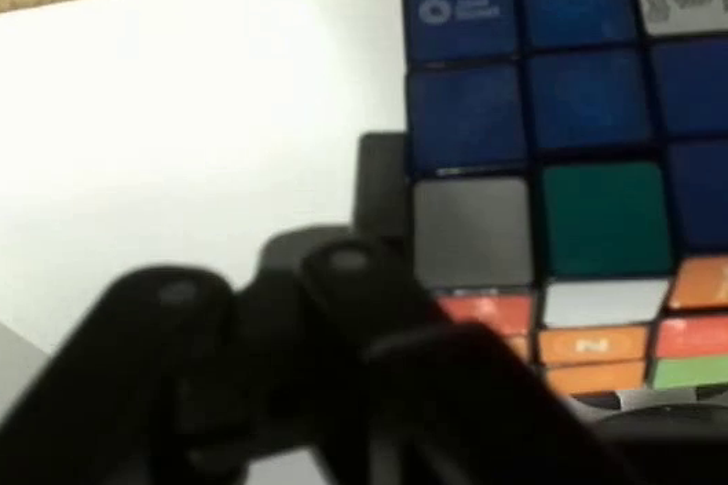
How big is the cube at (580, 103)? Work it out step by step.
Actual size ≈ 1.9 cm
Endpoints: (529, 107), (648, 98)
Size in the image = √((648 - 529)² + (107 - 98)²) = 119 px
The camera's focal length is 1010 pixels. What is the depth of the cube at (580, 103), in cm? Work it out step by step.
Depth = focal length · actual size / size in the image = 1010 · 1.9 / 119 = 16.1 cm
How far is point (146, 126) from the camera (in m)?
0.29
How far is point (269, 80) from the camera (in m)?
0.27
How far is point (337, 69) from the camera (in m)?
0.27
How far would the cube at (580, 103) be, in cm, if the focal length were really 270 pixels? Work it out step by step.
Depth = focal length · actual size / size in the image = 270 · 1.9 / 119 = 4.3 cm
